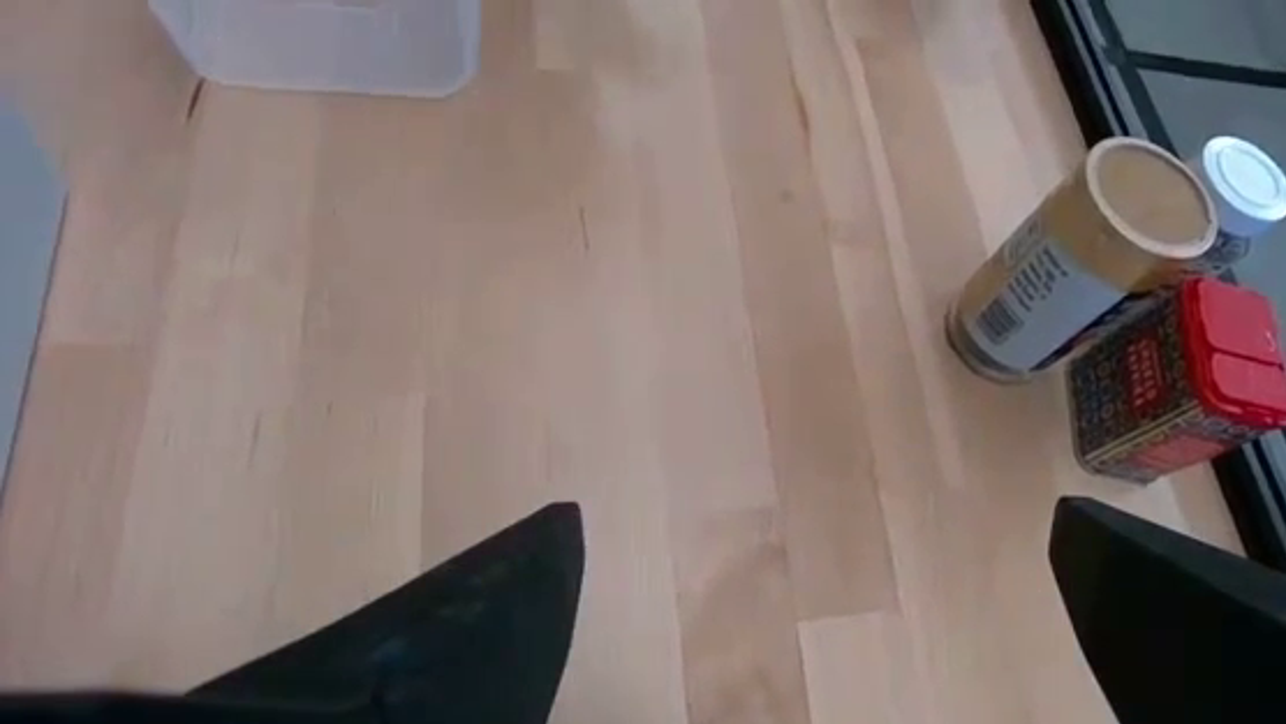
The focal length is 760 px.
> Which of the image's two halves, left or right, should you print if you want the white lid in the print?
1. left
2. right
2. right
> For someone behind the camera facing the same way, is the white lid on their right-hand side?
1. yes
2. no
1. yes
> Would cropping away the left half of this picture keep the tan cylinder seen at (1122, 220) in view?
1. no
2. yes
2. yes
